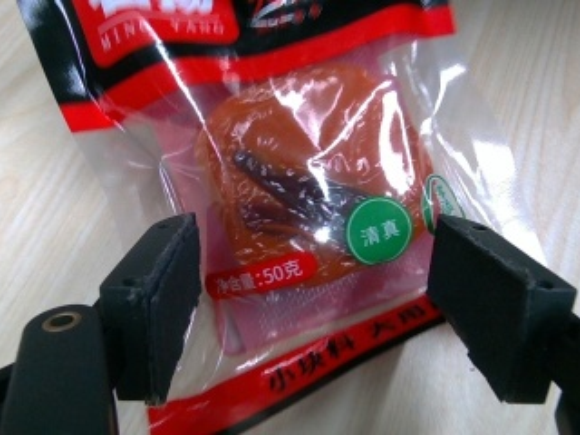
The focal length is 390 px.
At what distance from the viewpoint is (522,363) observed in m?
0.068

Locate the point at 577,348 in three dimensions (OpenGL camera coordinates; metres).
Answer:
(0.044, -0.020, -0.061)

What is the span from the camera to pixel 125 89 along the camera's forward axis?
3.58 inches

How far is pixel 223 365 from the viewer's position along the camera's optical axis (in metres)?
0.109

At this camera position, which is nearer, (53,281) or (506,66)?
(53,281)

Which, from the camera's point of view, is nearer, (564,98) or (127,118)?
(127,118)

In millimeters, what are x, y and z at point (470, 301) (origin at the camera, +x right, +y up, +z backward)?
(37, -17, -80)

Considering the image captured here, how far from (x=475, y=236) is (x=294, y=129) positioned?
4.6cm

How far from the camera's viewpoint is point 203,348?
0.109 meters

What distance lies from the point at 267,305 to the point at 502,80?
0.404 feet

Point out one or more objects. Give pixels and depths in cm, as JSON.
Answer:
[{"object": "packet", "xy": [305, 182], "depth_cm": 8.9}]

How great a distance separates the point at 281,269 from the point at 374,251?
2.2 centimetres

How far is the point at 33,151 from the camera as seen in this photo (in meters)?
0.132

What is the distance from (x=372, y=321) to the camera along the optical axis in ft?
0.359

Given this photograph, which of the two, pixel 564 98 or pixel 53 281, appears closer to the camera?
pixel 53 281

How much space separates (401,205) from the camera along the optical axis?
0.090 m

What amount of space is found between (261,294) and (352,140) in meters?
0.043

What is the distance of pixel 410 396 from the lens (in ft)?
0.358
